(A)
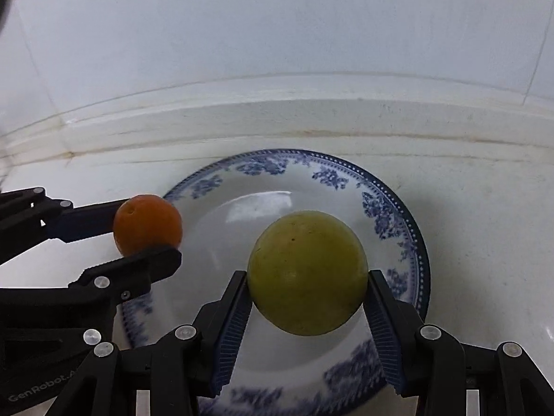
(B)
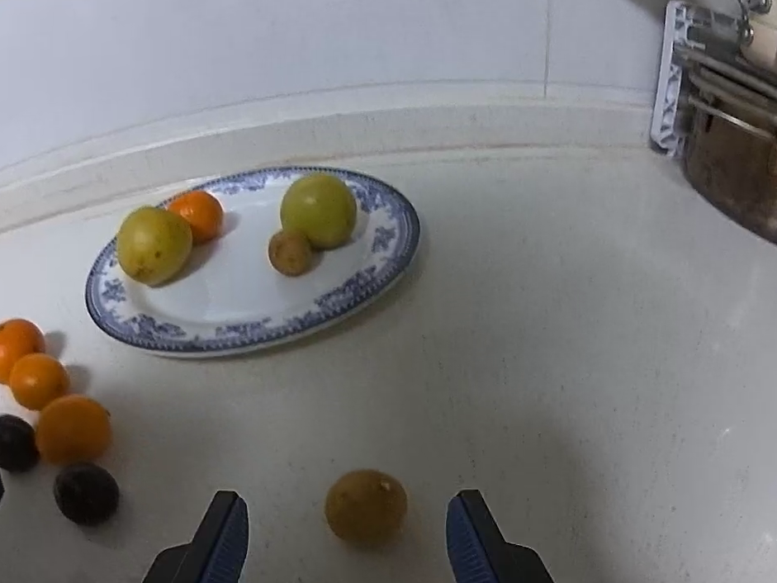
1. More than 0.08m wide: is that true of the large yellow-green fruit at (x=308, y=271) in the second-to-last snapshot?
No
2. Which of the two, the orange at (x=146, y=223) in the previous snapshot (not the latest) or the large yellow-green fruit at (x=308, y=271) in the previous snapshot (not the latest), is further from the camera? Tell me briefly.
The orange sits farther back.
